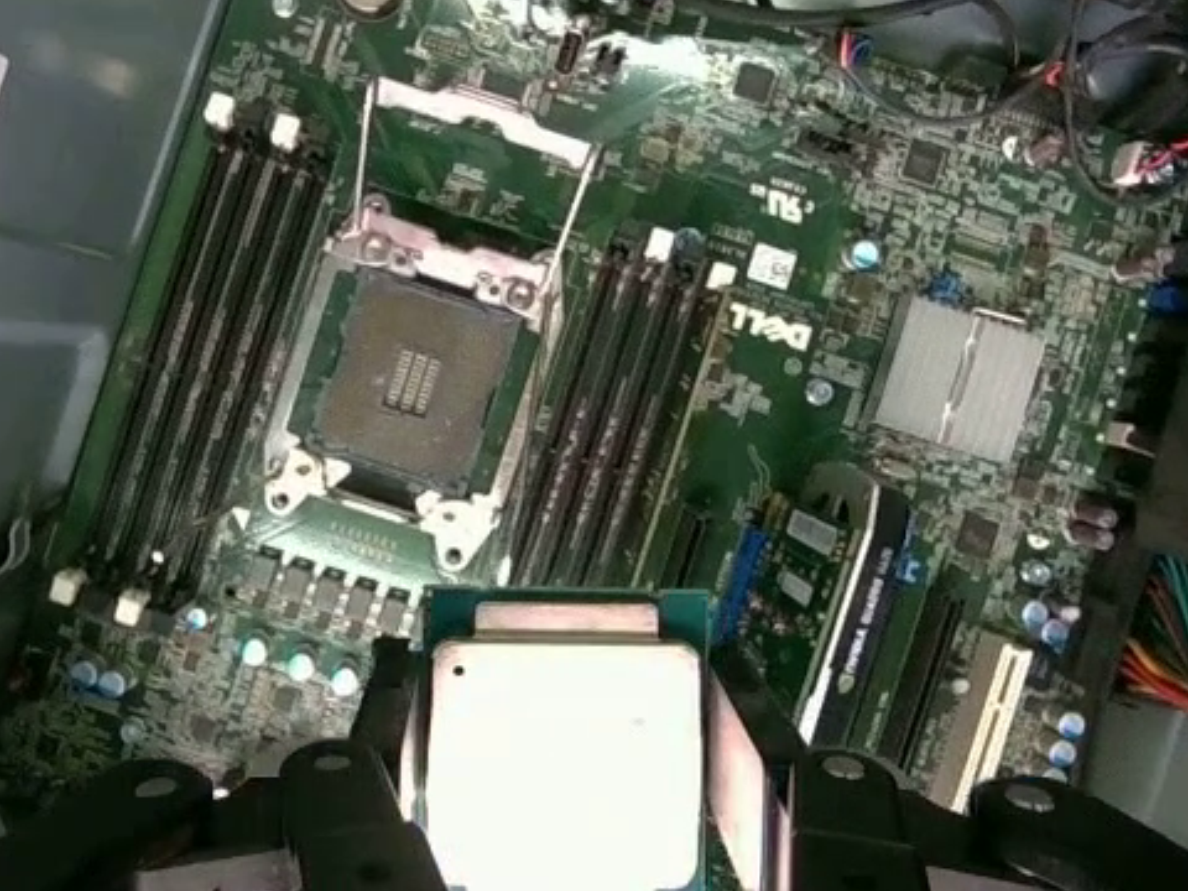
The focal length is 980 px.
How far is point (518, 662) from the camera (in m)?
0.14
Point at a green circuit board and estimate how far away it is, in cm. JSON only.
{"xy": [738, 149], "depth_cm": 30.4}
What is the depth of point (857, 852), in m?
0.09
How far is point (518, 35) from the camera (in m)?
0.30
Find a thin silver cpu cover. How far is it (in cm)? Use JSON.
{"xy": [563, 785], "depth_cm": 14.5}
